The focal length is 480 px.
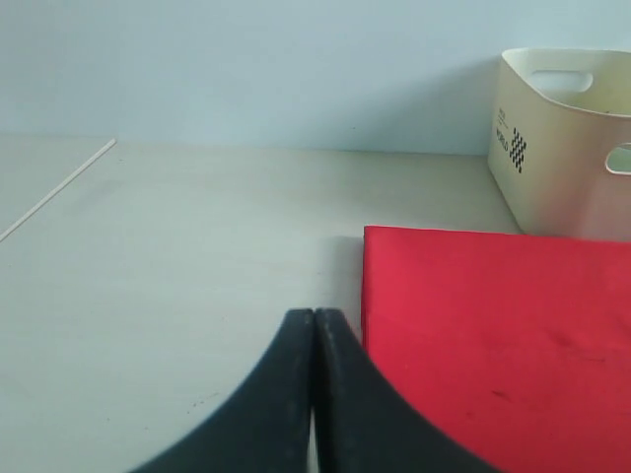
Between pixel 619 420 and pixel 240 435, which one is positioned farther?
pixel 619 420

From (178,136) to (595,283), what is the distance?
536 mm

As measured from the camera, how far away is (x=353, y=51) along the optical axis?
60.0 cm

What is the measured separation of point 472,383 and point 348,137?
0.412 meters

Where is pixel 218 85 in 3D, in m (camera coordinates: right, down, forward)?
(-0.126, -0.170, 0.639)

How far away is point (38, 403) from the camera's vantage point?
32.3 cm

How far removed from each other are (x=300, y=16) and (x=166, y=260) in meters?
0.330

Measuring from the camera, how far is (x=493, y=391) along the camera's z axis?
31.4 centimetres

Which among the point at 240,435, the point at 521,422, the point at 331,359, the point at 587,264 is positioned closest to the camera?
the point at 240,435

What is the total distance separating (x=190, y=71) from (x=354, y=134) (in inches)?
9.05

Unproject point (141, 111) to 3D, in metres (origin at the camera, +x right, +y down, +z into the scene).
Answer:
(-0.237, -0.142, 0.671)

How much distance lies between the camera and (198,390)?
0.331 m

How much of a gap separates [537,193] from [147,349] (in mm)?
371

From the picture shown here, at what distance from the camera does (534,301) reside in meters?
0.376

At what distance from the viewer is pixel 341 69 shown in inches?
24.15

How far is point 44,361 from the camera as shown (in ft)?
1.160

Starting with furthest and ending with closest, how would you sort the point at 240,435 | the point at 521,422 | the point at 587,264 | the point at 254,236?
the point at 254,236, the point at 587,264, the point at 521,422, the point at 240,435

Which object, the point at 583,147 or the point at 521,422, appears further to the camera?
the point at 583,147

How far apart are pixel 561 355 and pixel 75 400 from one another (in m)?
0.330

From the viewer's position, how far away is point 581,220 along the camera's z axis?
1.452 ft

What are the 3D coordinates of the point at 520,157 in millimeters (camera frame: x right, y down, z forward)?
(208, -58, 493)

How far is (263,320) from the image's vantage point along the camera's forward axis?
0.389m

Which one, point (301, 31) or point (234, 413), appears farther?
point (301, 31)
